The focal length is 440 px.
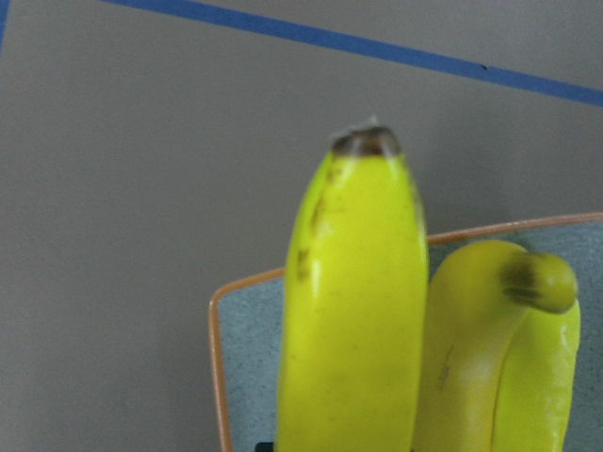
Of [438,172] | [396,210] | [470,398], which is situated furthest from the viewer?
[438,172]

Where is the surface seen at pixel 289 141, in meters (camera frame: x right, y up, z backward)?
(-0.007, 0.049, -0.247)

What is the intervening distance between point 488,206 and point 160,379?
21.4 centimetres

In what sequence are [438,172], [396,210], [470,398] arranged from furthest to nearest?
[438,172] > [470,398] > [396,210]

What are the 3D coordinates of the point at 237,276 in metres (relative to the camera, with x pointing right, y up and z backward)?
(-0.035, -0.027, -0.243)

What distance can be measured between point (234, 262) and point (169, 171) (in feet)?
0.20

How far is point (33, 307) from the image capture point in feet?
0.74

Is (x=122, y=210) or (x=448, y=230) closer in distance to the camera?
(x=122, y=210)

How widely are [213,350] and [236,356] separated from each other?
0.035 feet

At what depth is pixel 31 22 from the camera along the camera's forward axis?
227 mm

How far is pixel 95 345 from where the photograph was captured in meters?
0.23

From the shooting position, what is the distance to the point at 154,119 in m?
0.24

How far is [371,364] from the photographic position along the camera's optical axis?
0.12 metres

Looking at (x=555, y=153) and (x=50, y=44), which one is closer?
(x=50, y=44)

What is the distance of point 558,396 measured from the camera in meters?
0.19

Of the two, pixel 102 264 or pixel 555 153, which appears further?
pixel 555 153

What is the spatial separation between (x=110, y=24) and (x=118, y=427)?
0.708ft

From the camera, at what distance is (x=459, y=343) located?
17.2 cm

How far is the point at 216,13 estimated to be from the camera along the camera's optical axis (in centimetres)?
24.1

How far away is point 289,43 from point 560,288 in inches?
7.40

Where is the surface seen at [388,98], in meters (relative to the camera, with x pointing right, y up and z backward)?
(0.051, 0.076, -0.256)

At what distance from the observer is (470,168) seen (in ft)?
0.87

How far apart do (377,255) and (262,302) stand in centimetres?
7.9
